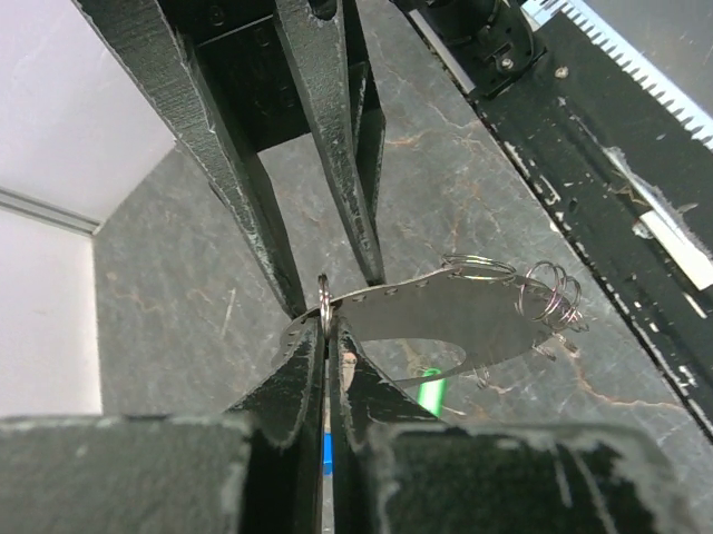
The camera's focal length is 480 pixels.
true distance the spot at pixel [75, 155] to the spot at pixel [260, 48] (cm) = 82.8
camera-to-spot at pixel [431, 350] distance (cm) = 45.4
Distance (the spot at pixel [485, 181], the spot at pixel [431, 350]) (cm) = 17.0
the spot at pixel [378, 363] depth (cm) = 48.3
the spot at pixel [325, 240] vs the spot at pixel [75, 155] nearer camera = spot at pixel [325, 240]
viewer distance to the spot at pixel [260, 48] (cm) = 15.5
the spot at pixel [354, 217] depth value (cm) = 13.6
est. distance the spot at pixel [378, 363] to the spot at pixel [325, 240] (cm) = 16.2
